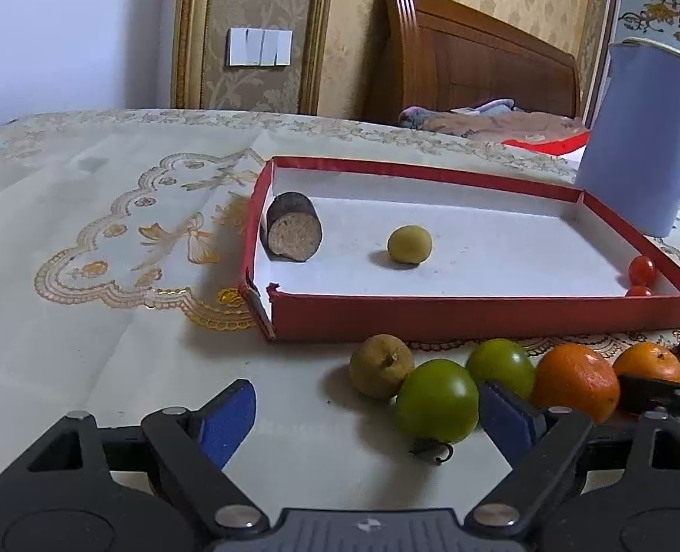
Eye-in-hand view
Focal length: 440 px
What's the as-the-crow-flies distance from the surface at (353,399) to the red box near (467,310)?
7.1cm
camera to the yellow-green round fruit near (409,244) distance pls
28.2cm
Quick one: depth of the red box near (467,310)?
20.9cm
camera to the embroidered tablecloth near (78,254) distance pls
25.9cm
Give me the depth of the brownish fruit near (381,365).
17.9cm
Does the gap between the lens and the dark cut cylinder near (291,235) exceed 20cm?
Yep
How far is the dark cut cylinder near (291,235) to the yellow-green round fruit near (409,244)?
7.6cm
